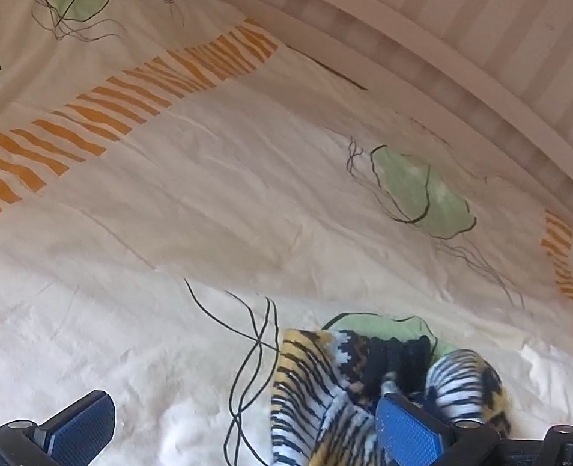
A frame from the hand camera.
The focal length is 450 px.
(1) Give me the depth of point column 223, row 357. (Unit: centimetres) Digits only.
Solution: 30.2
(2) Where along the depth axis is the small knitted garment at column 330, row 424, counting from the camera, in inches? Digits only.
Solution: 11.2
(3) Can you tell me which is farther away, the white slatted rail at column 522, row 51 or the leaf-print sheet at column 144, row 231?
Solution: white slatted rail
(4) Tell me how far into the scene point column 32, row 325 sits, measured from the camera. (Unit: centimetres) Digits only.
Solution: 24.2
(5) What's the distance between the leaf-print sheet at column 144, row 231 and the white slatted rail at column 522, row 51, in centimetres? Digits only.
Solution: 101.0
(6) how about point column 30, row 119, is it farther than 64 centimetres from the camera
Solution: No
